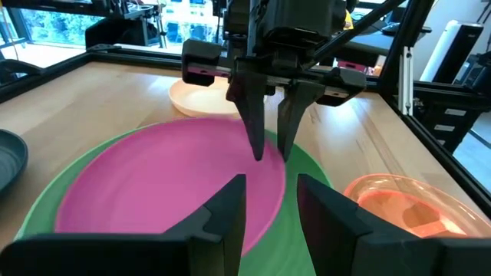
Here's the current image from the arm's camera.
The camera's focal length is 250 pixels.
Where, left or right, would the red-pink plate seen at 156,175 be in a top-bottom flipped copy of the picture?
Left
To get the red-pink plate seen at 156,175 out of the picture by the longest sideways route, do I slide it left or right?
Right
